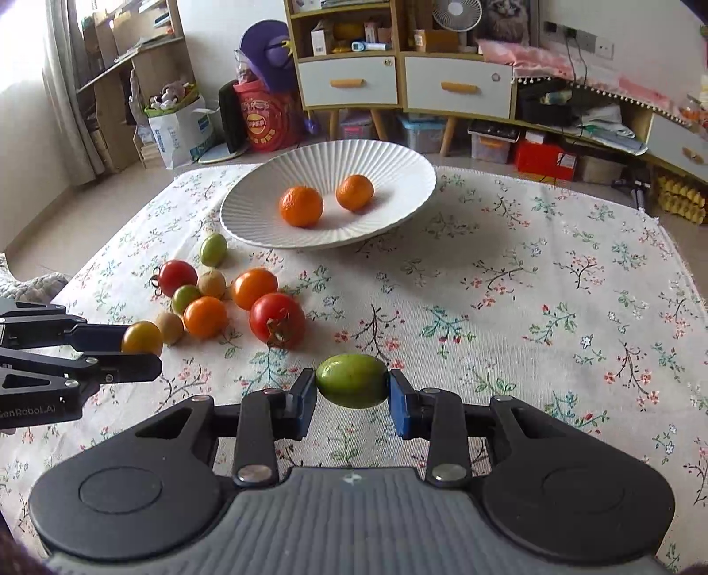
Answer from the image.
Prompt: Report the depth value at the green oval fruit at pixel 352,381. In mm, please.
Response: around 130 millimeters

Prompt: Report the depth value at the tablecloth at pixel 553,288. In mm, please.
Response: around 236 millimeters

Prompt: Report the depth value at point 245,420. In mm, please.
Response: around 78 millimeters

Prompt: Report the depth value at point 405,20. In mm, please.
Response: around 797 millimeters

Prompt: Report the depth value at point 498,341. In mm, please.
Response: around 211 millimeters

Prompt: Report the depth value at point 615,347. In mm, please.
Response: around 187 millimeters

